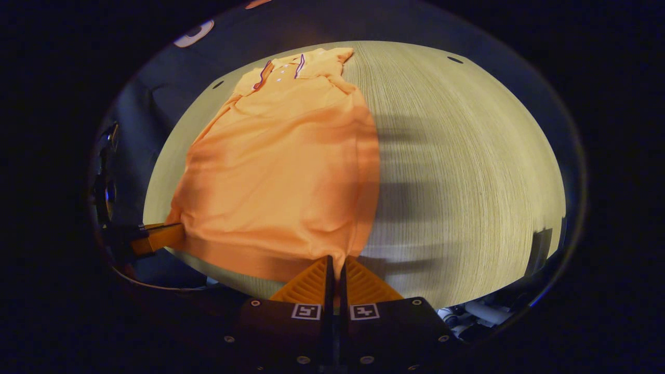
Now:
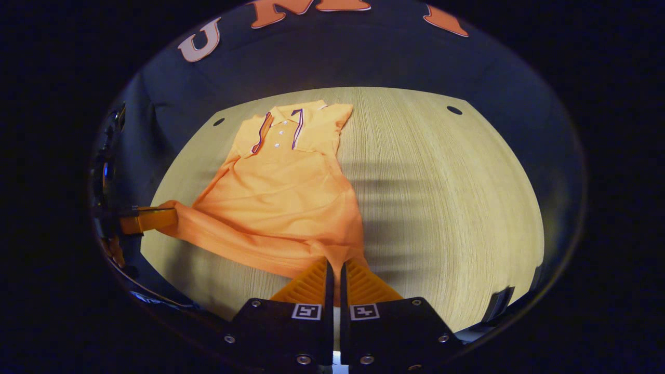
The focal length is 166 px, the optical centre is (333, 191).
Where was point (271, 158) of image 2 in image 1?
[273, 89]
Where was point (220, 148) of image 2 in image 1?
[220, 103]
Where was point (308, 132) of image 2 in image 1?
[311, 66]
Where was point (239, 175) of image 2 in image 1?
[240, 108]
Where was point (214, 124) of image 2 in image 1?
[213, 88]
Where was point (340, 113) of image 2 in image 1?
[341, 52]
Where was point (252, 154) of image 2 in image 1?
[254, 90]
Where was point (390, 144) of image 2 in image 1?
[395, 71]
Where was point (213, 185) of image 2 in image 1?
[213, 123]
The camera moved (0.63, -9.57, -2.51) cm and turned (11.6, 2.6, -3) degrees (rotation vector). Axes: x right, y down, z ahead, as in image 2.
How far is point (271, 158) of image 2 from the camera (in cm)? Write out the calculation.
Same point in image 1: (273, 89)
Lens distortion: too large to triangulate
Estimated depth ≈ 29.4 cm
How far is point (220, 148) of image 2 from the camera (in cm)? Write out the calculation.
Same point in image 1: (220, 103)
Lens distortion: too large to triangulate
Estimated depth ≈ 35.8 cm
